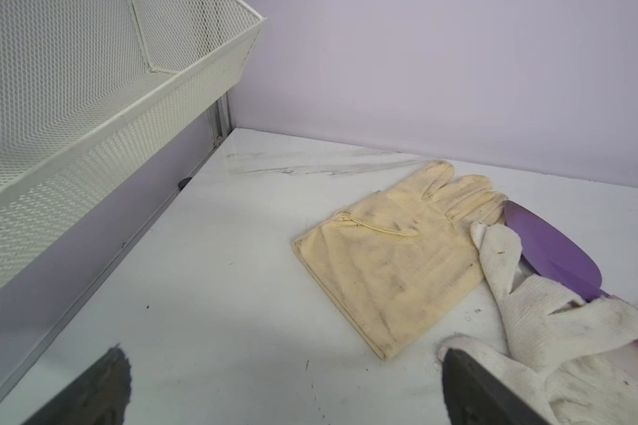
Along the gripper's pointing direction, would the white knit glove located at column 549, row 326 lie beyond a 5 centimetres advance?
yes
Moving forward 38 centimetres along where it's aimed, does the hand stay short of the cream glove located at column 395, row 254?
no
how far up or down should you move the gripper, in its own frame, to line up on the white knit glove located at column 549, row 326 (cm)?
10.1 centimetres down
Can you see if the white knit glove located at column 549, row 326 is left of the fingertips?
no
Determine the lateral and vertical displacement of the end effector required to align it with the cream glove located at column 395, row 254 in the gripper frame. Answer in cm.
10.9 centimetres right and 10.4 centimetres down
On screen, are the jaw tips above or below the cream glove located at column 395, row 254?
below
